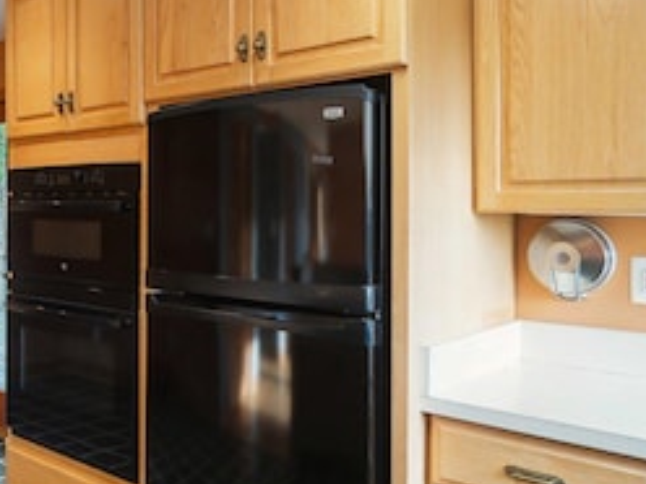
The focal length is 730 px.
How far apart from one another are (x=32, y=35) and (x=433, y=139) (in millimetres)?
1556

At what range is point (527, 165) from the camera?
207cm

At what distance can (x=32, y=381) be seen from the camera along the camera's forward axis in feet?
8.50

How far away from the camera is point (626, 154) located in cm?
197

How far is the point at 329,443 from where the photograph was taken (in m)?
1.87

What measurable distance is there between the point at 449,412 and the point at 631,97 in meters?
0.86

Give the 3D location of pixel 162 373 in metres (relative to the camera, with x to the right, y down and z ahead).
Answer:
(-0.49, 0.39, 2.15)

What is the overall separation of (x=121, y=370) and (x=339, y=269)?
0.92m

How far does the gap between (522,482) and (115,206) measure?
1358 millimetres

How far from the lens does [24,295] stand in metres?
2.60

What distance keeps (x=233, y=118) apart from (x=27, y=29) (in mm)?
1162

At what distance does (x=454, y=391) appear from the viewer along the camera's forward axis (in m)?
1.96

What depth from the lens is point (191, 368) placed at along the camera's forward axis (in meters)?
2.07

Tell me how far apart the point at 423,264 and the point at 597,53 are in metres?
0.66

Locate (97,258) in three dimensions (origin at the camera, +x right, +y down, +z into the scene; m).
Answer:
(-0.76, 0.06, 2.37)

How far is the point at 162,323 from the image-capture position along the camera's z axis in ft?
6.99

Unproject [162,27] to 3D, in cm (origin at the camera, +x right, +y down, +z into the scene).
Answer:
(-50, -66, 218)

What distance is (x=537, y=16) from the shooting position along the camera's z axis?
204cm
